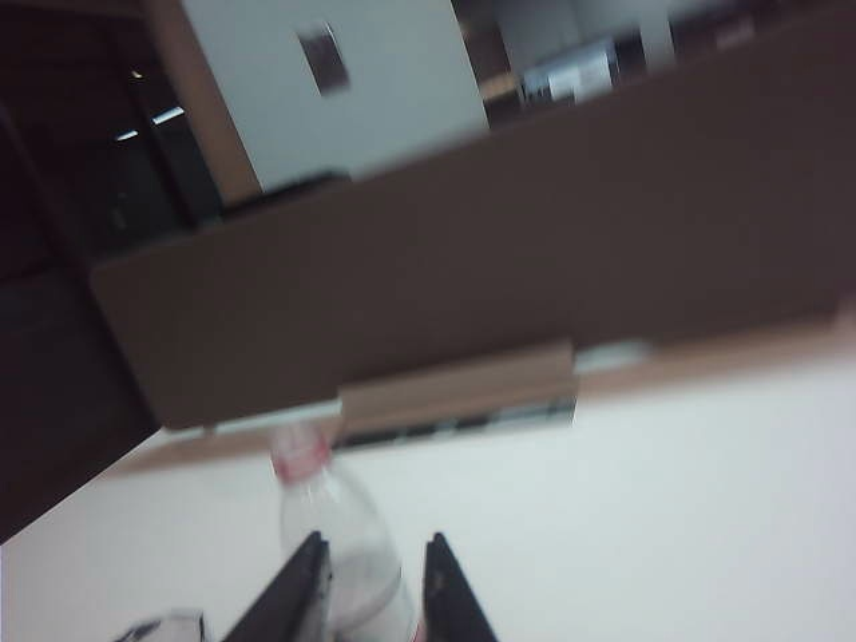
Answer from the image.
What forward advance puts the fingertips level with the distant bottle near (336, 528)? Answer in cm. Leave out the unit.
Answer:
17.0
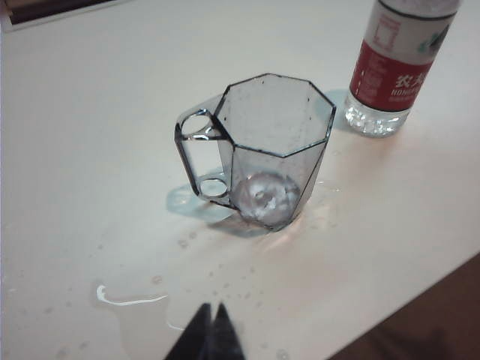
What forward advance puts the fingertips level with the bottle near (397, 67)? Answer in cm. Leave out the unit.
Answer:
23.8
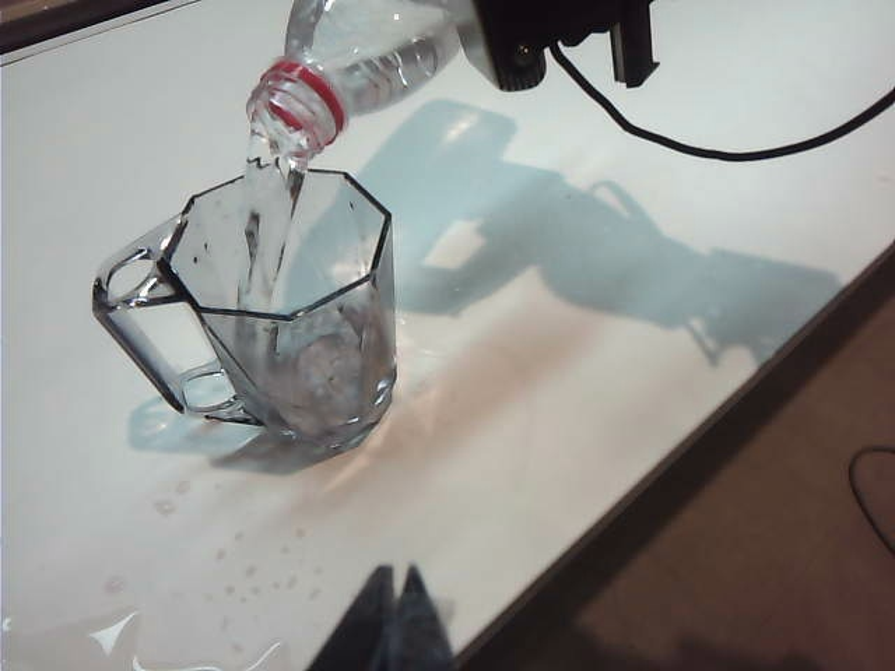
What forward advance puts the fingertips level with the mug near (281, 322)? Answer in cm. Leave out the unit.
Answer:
12.6
